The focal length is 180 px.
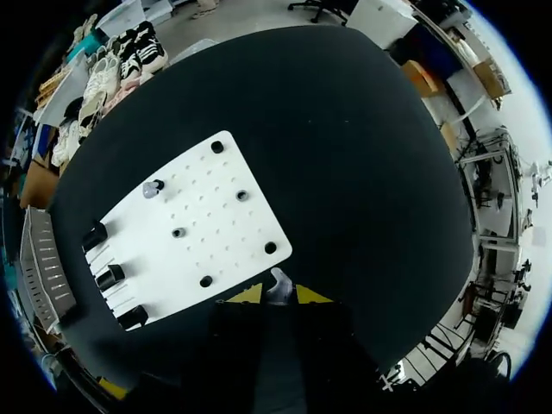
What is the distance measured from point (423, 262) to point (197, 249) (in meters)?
0.331

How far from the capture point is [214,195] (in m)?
0.182

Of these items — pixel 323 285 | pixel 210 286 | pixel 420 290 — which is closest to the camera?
pixel 210 286

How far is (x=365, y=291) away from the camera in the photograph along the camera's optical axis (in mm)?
212

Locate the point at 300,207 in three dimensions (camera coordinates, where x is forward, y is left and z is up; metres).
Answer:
(0.201, -0.023, 0.010)

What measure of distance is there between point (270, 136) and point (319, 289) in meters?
0.190

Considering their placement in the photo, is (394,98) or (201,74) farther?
(394,98)

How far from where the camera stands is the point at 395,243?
0.711 ft

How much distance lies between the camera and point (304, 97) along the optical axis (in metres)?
0.201

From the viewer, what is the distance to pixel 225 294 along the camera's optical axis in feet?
0.629

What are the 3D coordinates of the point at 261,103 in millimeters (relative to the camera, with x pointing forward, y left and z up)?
(195, 23, 142)

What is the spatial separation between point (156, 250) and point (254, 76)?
0.842 ft

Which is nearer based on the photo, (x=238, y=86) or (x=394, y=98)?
(x=238, y=86)

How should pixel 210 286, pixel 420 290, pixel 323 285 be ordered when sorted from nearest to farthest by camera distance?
pixel 210 286, pixel 323 285, pixel 420 290

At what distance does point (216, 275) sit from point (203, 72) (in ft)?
0.915

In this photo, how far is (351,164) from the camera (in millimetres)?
208

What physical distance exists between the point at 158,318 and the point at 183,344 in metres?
0.054

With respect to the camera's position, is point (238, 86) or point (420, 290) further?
point (420, 290)

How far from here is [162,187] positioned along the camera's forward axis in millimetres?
173

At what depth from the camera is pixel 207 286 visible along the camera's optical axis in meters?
0.172

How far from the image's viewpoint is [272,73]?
0.196m

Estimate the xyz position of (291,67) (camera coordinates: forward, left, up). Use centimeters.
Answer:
(19.9, -1.8, 21.7)

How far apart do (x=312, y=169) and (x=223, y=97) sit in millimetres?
149
